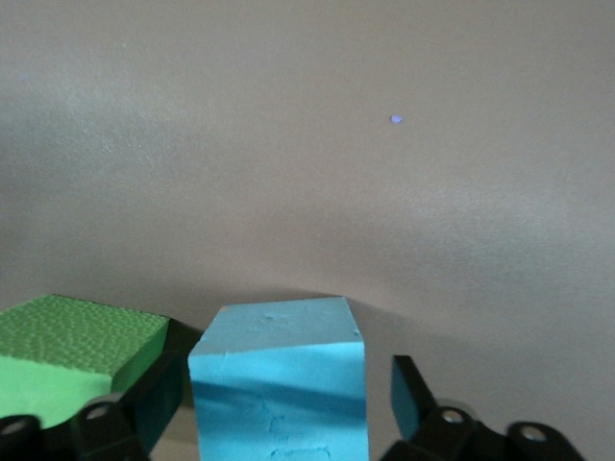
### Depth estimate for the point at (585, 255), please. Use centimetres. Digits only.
18.9

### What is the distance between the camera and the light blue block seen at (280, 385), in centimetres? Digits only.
12.9

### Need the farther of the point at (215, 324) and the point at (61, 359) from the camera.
point at (215, 324)

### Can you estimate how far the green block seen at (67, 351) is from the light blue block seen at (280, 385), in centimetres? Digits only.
8.0

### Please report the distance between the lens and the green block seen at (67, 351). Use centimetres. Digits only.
13.6

